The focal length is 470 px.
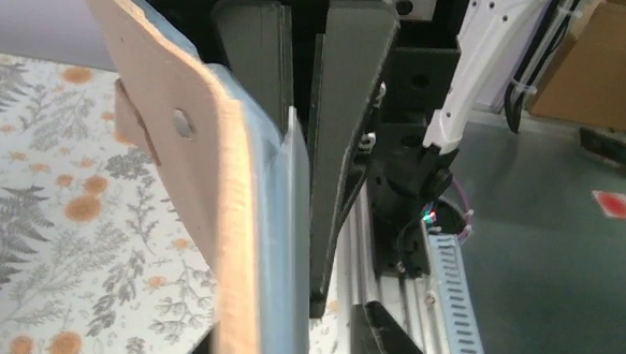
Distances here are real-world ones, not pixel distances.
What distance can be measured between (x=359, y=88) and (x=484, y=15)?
0.414 metres

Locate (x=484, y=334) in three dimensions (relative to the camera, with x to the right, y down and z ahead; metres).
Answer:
(0.196, 0.180, 0.542)

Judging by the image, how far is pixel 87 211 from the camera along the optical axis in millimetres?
559

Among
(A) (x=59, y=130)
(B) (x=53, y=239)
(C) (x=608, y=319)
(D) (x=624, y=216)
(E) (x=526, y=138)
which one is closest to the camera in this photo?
(B) (x=53, y=239)

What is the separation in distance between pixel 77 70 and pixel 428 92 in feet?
2.425

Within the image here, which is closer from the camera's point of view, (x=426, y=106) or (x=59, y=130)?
(x=426, y=106)

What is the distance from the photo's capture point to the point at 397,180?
0.560 metres

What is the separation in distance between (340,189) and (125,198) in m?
0.535

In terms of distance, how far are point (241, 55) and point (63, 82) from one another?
72.2 cm

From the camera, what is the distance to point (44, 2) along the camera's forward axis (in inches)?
29.59

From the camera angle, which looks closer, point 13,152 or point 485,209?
point 13,152

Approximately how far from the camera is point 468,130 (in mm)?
825

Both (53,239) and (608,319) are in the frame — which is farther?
(608,319)

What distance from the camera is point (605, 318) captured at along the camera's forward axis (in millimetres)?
589

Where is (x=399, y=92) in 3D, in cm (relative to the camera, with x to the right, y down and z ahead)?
(3.1, -3.0, 16.5)

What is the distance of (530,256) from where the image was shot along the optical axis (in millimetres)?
639

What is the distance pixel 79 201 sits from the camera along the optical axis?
567mm

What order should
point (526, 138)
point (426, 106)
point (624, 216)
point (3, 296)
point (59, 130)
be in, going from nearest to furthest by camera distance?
point (426, 106) → point (3, 296) → point (59, 130) → point (624, 216) → point (526, 138)

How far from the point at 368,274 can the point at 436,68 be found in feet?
1.459

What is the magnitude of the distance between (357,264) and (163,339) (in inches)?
9.45

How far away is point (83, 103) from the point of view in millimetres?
695

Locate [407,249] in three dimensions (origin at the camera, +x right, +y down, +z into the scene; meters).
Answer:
(0.119, 0.091, 0.596)

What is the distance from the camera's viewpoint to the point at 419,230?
62.2cm
